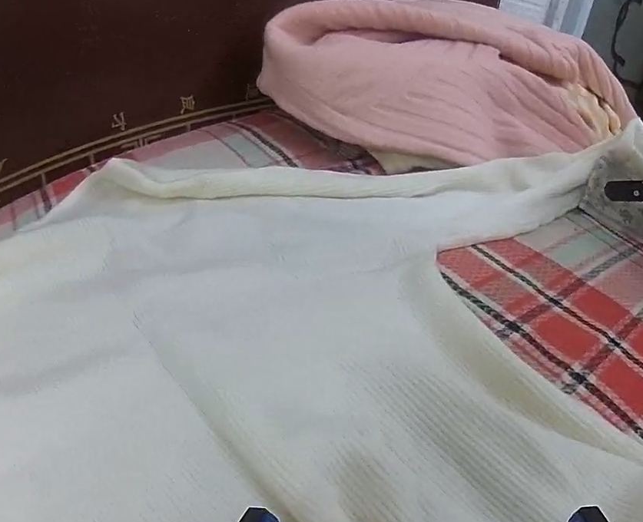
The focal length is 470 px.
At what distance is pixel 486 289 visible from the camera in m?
0.289

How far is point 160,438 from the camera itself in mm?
184

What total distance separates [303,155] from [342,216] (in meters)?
0.115

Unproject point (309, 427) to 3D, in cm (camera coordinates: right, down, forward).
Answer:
(-0.6, 6.7, 18.7)

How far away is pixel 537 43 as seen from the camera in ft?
1.429

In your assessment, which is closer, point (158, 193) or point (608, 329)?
point (608, 329)

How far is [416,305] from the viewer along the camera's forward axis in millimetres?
253

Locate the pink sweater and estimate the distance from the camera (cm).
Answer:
(422,81), 39.1 cm

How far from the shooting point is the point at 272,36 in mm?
407

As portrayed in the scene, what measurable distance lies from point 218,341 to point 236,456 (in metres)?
0.065

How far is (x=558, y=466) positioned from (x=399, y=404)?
0.074 m

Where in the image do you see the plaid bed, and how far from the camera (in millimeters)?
(638, 350), 245 millimeters

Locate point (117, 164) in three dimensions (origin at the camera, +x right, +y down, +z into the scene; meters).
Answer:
(-0.153, -0.078, 0.328)

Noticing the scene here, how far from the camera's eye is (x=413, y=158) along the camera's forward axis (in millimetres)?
397

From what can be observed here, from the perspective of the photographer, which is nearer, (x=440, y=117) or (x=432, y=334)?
(x=432, y=334)

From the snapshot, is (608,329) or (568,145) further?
(568,145)

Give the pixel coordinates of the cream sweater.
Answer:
(238, 388)

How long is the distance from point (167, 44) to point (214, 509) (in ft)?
1.382

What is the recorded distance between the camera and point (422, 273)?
27.4cm

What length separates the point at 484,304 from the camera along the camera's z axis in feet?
0.909
